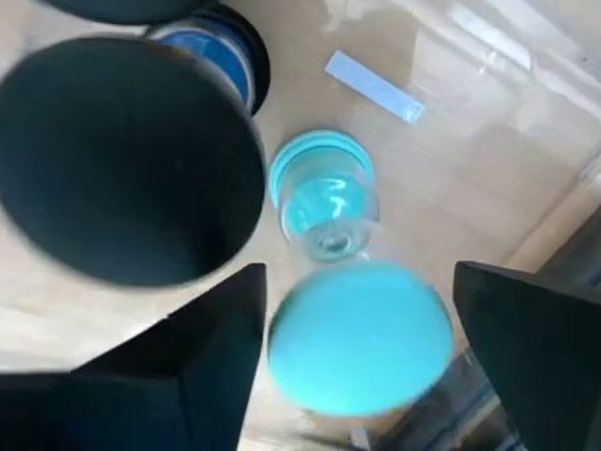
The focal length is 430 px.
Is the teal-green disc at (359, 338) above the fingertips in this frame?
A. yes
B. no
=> B
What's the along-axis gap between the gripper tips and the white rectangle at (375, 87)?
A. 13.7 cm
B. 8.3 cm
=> B
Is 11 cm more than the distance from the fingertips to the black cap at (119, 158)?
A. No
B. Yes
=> B
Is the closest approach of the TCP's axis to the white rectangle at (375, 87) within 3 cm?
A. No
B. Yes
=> A
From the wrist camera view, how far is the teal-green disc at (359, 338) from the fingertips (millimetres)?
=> 17 mm
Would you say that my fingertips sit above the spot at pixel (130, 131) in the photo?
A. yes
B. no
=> B
